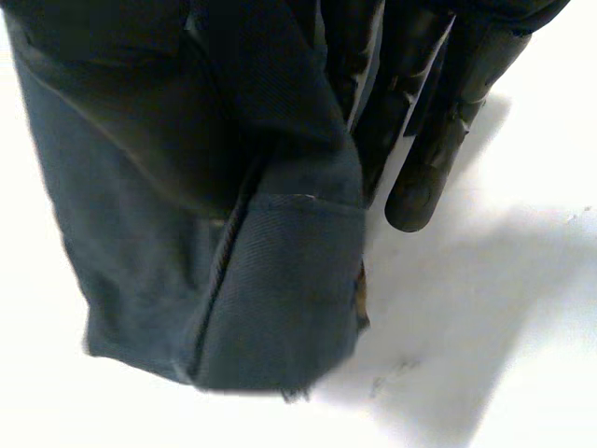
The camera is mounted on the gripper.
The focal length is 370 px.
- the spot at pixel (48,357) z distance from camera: 0.24 meters.
